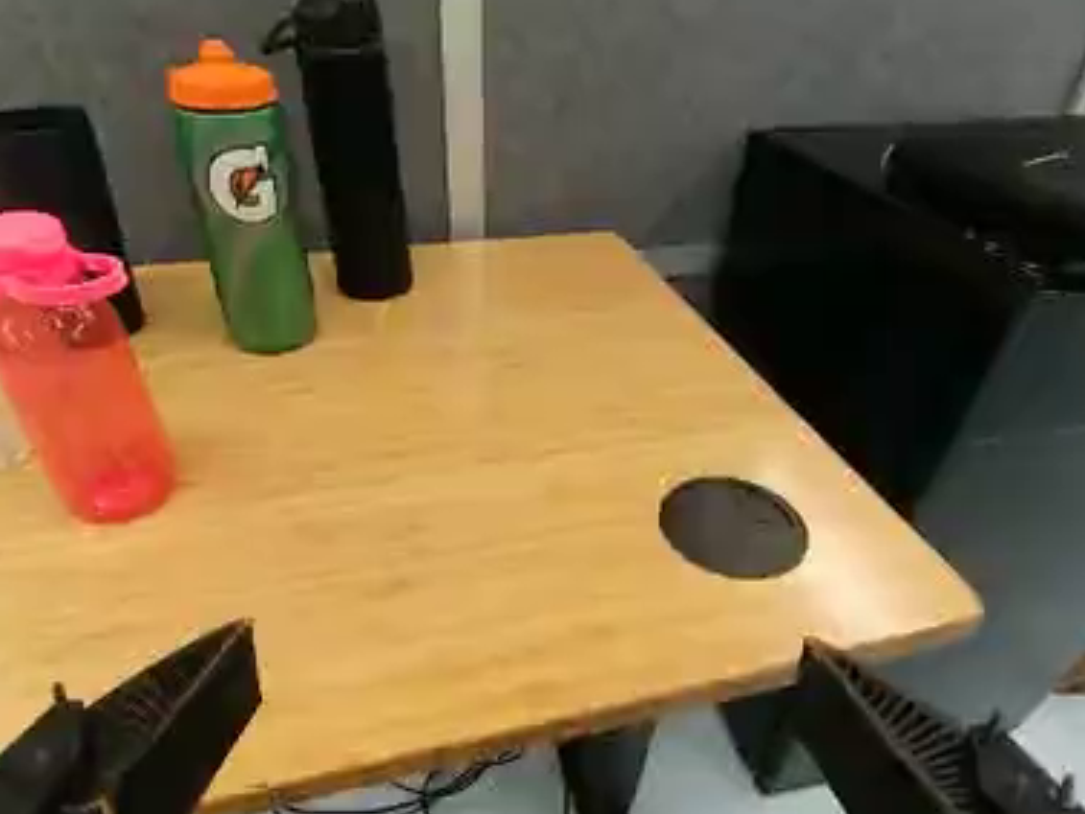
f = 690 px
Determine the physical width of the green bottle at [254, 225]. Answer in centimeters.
About 6.5 cm.
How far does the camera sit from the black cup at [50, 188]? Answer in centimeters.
About 50.4 cm.
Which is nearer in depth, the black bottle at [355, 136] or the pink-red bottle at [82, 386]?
The pink-red bottle.
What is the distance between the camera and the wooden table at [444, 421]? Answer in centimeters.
About 51.9 cm.
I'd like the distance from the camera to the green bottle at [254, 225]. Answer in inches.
About 20.3 in.
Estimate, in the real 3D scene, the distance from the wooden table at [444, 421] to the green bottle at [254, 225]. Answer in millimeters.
About 204 mm.
